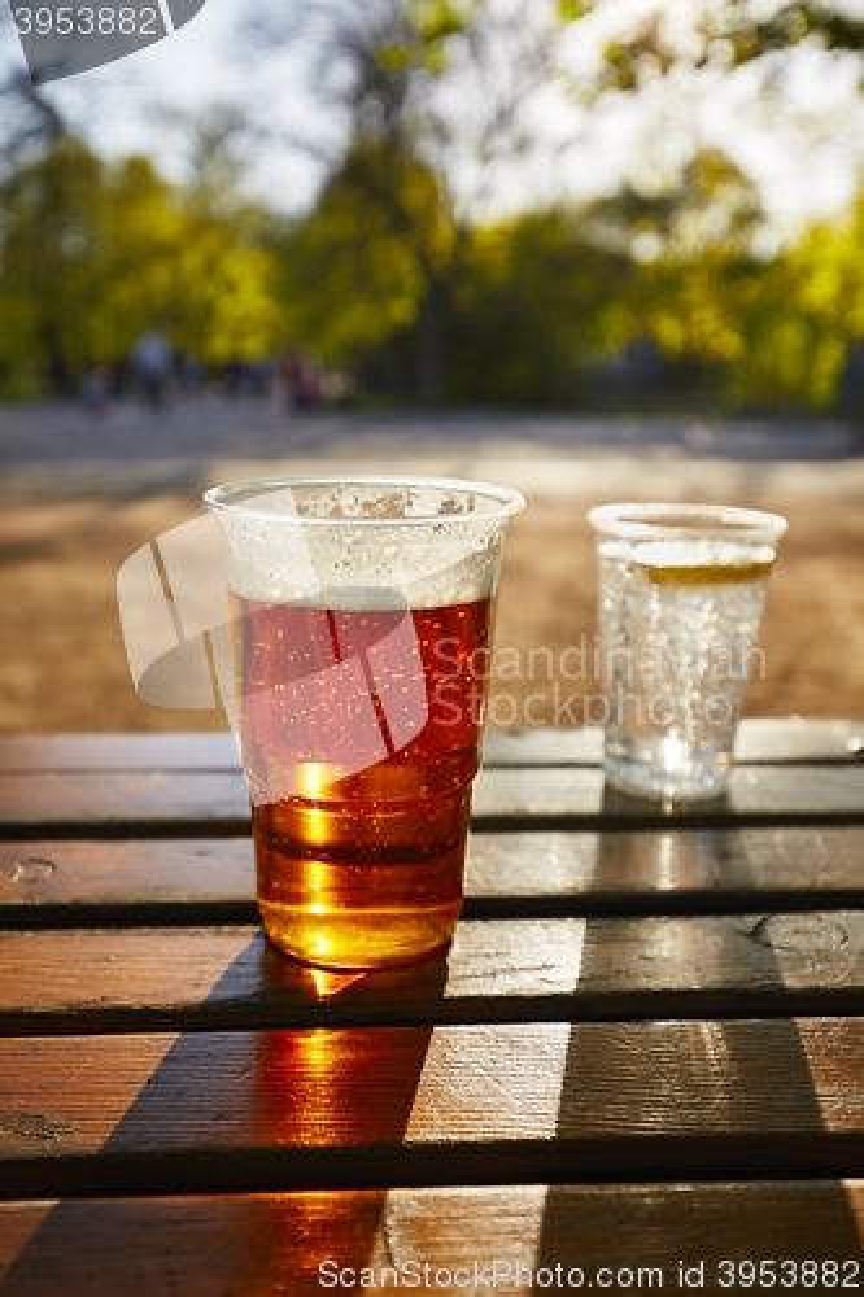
<question>If I'm looking through this camera, how far away is the small glass of water at pixel 678,639? Report lengths in centimetres. No need to be exact.</question>
<answer>73cm</answer>
<question>To pick up the small glass of water at pixel 678,639, how wide is it across? Report lengths in centimetres. No need to be exact.</question>
<answer>6cm</answer>
<question>Compare the real-world size of the plastic cup of beer at pixel 361,701 and the small glass of water at pixel 678,639. Which is larger?</question>
<answer>The plastic cup of beer</answer>
<question>I want to know how far the plastic cup of beer at pixel 361,701 is from the camera. Report lengths in centimetres. No need to be exact.</question>
<answer>55cm</answer>
